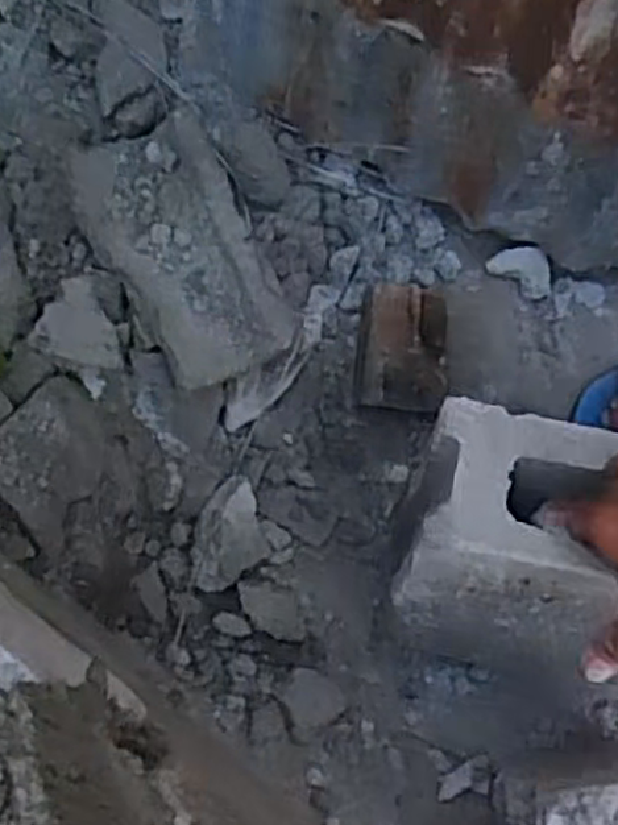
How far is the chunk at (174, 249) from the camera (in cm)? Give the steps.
Endpoints: (117, 141), (236, 377)
True size: about 19.5 cm
Size in pixels = sqrt((236 - 117)^2 + (377 - 141)^2) = 264 px
Focal length: about 970 px
Depth = focal length * true size / size in pixels = 970 * 19.5 / 264 = 71.6 cm
